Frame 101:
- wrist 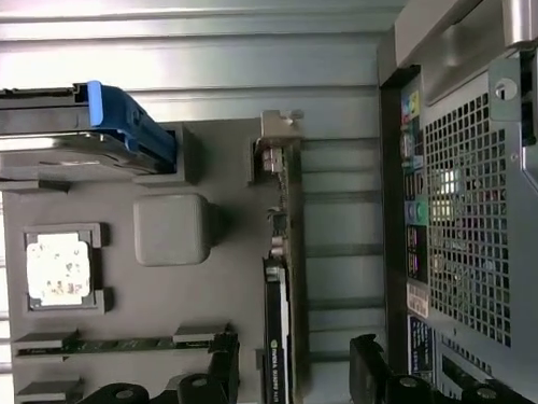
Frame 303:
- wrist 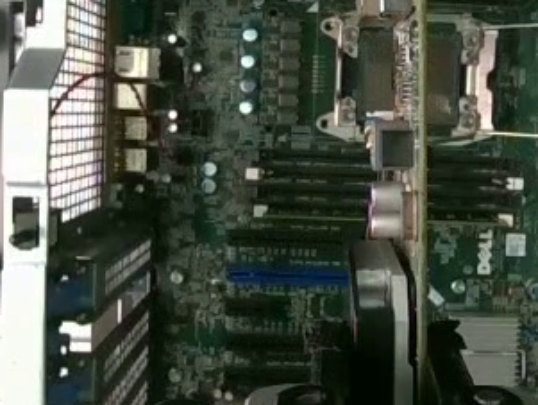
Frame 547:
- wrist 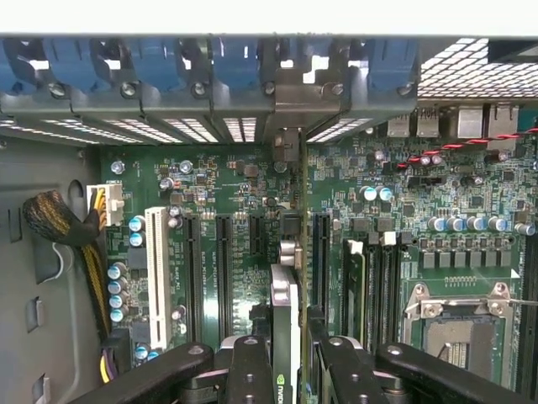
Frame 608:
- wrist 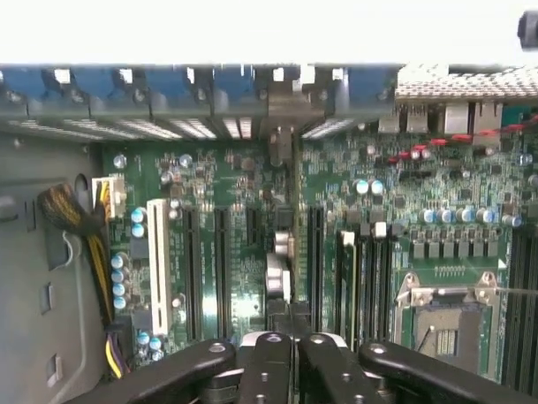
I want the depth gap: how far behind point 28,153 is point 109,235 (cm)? 6.9
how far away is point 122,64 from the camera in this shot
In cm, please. 7.5
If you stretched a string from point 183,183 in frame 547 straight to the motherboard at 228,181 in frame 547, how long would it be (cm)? 2.8
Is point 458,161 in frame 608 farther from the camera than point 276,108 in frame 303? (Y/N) N
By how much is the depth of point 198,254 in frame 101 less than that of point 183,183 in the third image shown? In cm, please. 3.6
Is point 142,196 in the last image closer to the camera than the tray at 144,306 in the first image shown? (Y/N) Y
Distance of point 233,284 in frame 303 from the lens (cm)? 42.1
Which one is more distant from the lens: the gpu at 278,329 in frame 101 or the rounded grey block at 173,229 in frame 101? gpu
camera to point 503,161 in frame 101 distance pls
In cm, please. 18.0
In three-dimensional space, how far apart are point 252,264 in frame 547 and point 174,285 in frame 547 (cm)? 5.1
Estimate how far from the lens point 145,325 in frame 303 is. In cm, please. 41.1
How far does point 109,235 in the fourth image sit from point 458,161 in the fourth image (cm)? 23.7
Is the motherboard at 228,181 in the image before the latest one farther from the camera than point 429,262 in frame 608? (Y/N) N
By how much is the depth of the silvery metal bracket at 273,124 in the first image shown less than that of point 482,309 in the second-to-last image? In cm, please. 2.9
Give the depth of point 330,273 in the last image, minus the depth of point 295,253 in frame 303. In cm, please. -17.9
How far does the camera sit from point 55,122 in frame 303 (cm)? 29.8
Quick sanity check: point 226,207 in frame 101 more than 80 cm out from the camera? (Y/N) N
